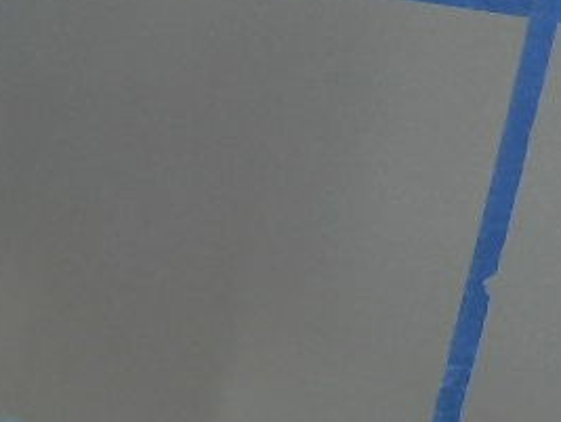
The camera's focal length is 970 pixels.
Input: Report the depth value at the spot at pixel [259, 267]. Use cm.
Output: 38.7 centimetres
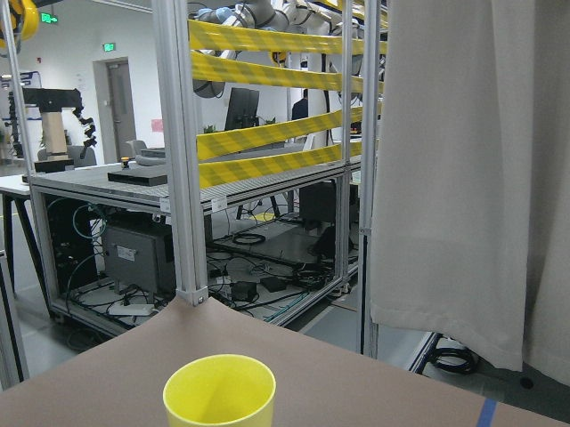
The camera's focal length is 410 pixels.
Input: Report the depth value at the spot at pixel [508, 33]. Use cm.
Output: 66.0 centimetres
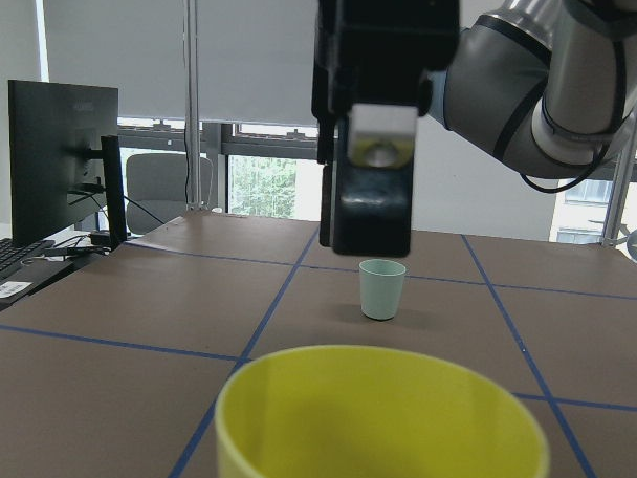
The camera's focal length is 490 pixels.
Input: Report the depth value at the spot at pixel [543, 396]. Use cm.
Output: 61.5 centimetres
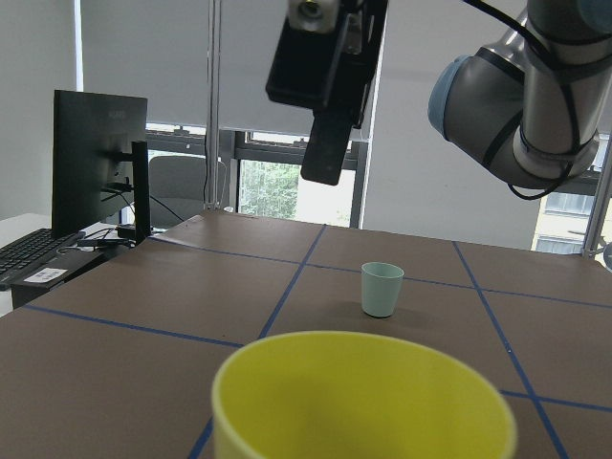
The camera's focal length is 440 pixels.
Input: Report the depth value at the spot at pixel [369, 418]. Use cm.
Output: 14.3 centimetres
